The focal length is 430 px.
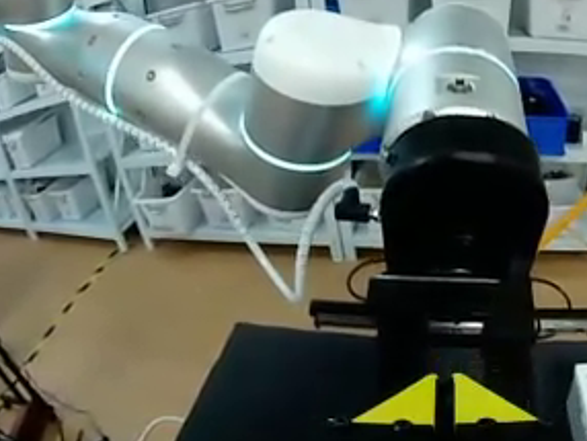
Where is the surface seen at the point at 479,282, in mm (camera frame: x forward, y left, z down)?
(163, -75, 26)

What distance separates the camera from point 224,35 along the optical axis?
1626 millimetres

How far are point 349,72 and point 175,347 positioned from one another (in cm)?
165.8

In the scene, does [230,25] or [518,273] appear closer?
[518,273]

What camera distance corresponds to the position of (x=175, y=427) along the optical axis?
1366mm

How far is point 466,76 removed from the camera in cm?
23.5

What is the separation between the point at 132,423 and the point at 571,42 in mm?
2058

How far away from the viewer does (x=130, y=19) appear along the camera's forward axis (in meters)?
0.392

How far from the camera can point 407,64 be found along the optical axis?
27.9 centimetres

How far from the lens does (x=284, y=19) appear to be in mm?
297

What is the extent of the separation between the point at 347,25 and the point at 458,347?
0.241 metres

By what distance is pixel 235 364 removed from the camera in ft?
1.796

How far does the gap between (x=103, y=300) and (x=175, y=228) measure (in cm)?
54.9

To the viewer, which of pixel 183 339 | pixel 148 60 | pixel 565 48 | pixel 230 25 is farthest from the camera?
pixel 183 339

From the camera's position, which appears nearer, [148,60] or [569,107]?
[148,60]

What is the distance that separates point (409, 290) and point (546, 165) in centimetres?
194.4

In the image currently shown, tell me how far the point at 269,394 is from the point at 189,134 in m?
0.308

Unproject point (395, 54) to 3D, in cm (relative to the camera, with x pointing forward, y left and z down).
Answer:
(29.4, -6.8, -12.2)

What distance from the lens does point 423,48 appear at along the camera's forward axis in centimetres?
28.1

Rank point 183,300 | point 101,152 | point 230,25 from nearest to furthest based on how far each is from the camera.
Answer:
point 230,25, point 183,300, point 101,152

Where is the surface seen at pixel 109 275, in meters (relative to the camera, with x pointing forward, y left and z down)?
(2.296, 1.069, 0.294)

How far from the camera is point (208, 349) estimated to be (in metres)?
1.673

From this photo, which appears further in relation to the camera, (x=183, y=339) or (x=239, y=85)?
(x=183, y=339)
